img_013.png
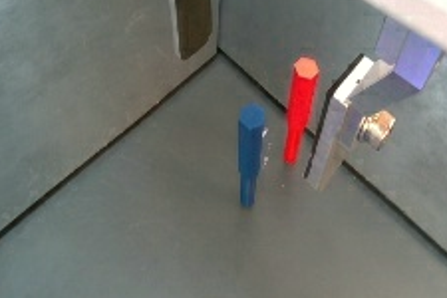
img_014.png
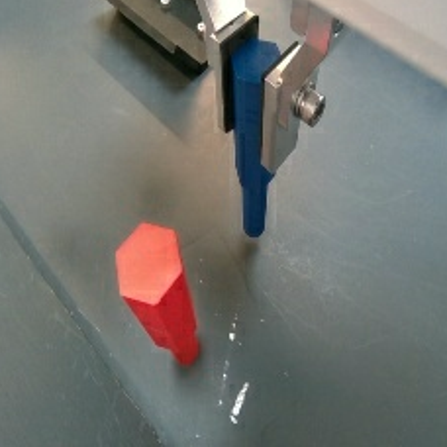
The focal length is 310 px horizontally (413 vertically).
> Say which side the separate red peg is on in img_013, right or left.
right
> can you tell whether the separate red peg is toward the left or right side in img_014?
left
